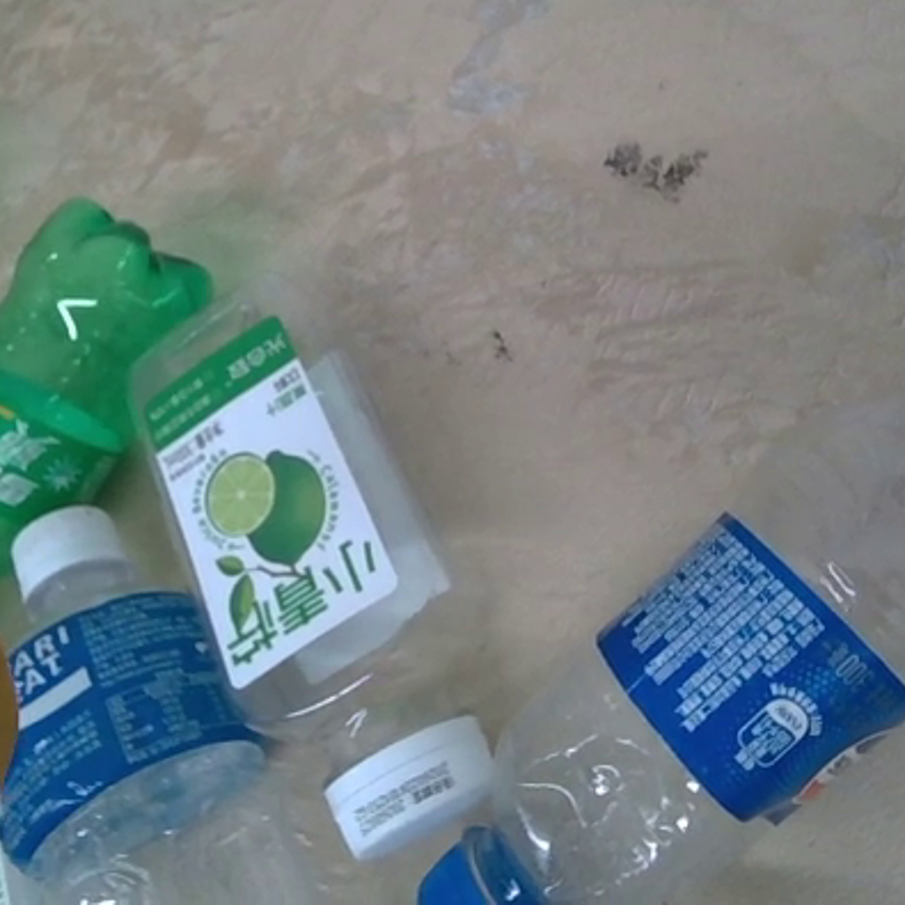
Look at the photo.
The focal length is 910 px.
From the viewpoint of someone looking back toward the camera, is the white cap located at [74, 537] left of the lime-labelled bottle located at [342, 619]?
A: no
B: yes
A
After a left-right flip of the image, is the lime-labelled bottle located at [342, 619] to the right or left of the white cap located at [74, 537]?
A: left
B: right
A
